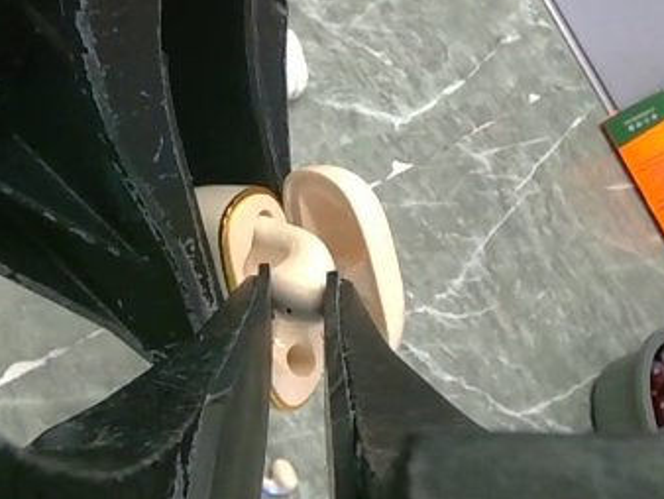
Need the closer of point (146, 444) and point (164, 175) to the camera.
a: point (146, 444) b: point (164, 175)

a

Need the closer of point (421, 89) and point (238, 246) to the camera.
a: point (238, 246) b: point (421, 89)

a

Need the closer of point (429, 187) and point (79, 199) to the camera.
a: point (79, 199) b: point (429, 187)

a

